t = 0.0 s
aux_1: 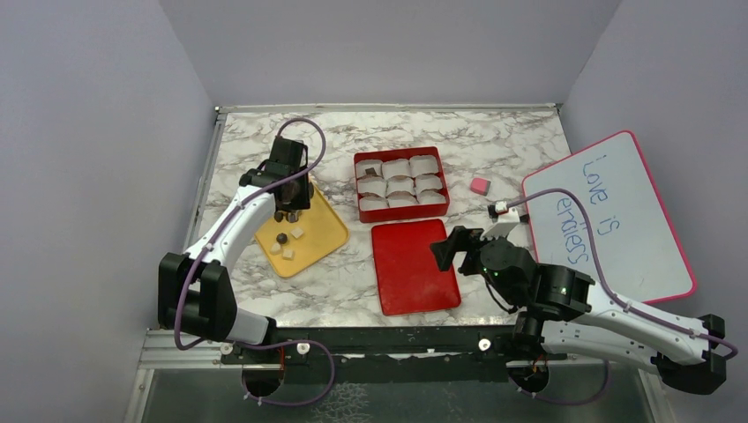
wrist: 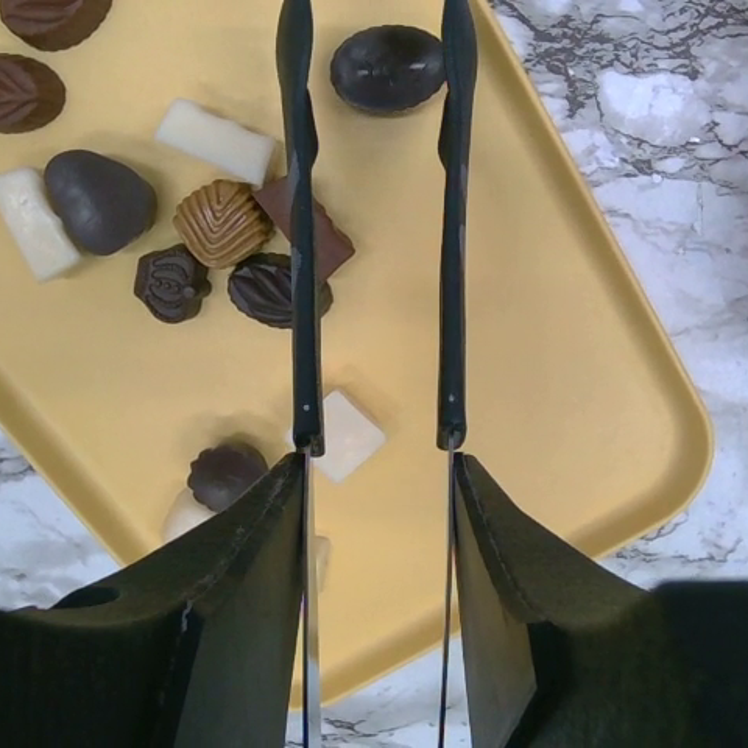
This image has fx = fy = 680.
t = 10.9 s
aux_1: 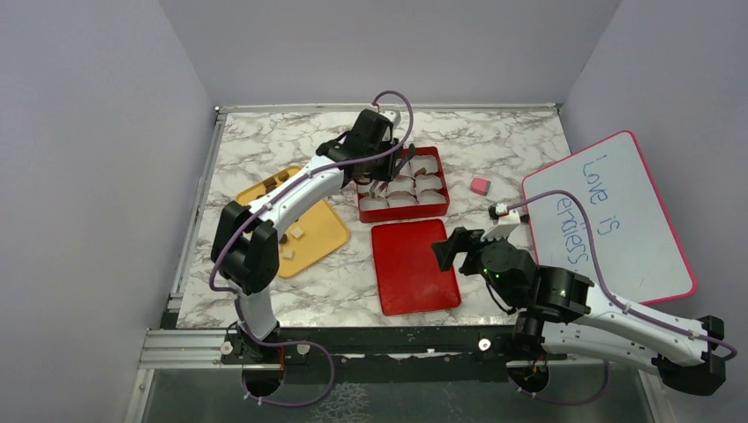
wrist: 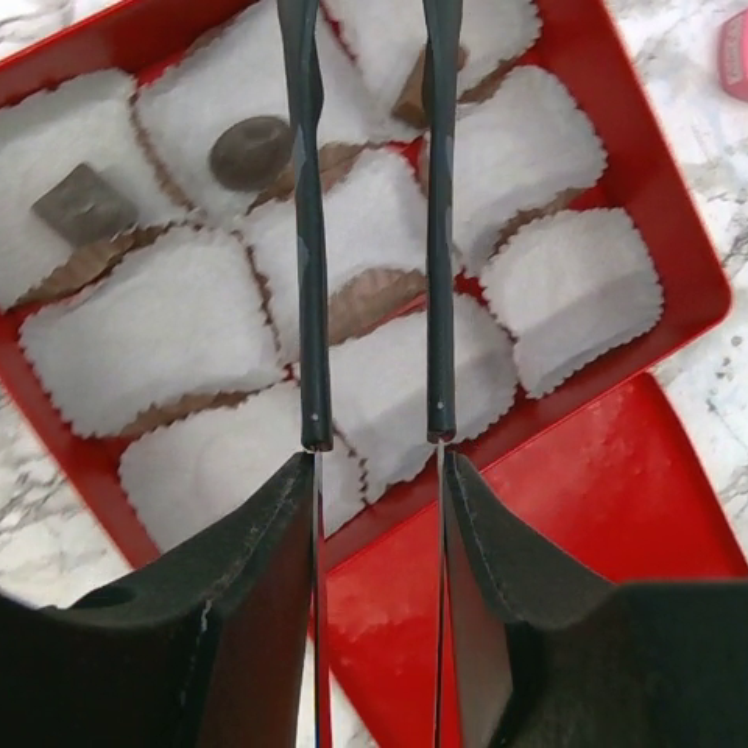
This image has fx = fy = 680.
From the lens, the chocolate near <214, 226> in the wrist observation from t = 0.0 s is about 8.6 inches away.
